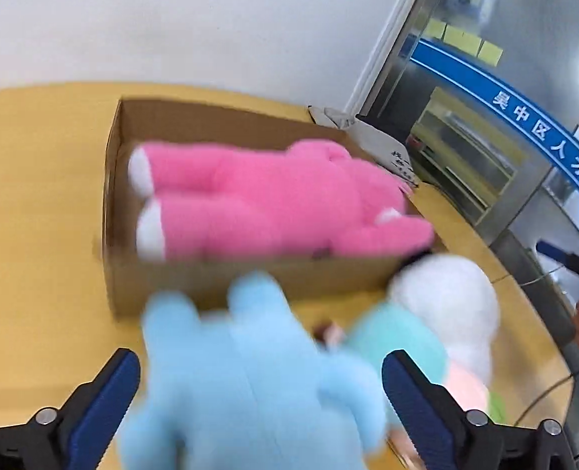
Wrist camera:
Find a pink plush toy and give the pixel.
(265, 201)

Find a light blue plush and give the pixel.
(250, 409)

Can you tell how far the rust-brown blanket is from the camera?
This image doesn't seem to have a rust-brown blanket in it.

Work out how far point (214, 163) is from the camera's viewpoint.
The camera is 31.3 centimetres from point (214, 163).

